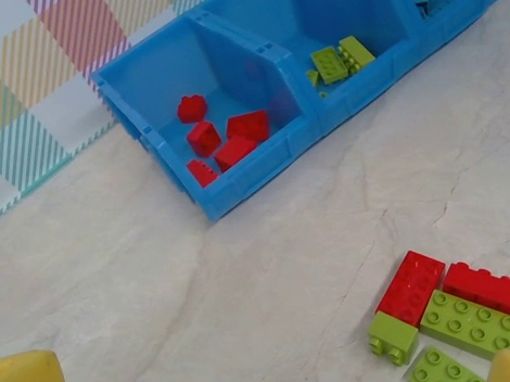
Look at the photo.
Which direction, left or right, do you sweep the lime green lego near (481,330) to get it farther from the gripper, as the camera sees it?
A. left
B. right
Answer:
B
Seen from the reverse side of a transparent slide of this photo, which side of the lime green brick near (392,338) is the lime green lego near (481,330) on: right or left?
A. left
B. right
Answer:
A
